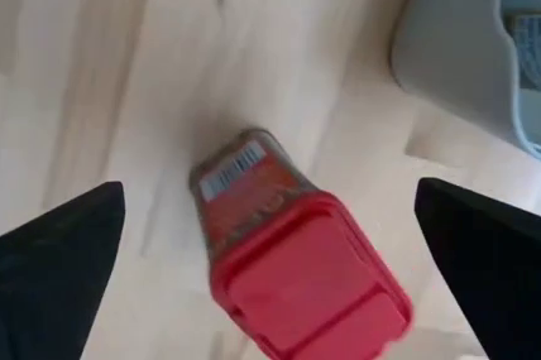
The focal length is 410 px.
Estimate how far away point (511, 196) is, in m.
0.228
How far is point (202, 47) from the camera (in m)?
0.177
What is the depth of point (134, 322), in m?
0.210
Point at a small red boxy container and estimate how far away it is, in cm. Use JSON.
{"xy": [293, 254], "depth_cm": 11.9}
